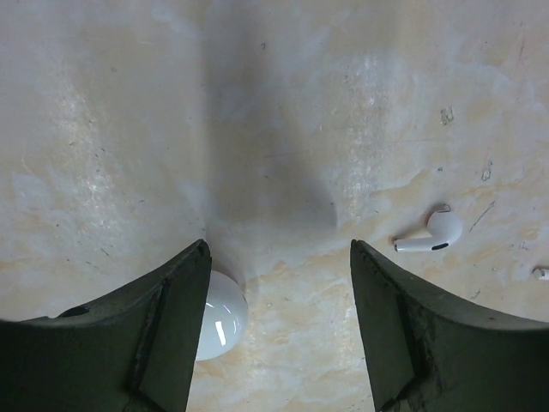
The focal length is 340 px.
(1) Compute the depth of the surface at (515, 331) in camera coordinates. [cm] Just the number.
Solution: 4.4
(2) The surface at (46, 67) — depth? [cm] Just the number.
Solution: 11.6
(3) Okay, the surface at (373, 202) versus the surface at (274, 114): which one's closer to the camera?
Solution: surface at (274, 114)
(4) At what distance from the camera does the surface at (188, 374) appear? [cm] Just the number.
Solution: 11.5
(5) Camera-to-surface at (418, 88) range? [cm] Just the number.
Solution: 13.6
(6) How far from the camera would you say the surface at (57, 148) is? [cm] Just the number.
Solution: 12.8
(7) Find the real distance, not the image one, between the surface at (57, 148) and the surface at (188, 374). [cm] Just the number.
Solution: 9.8
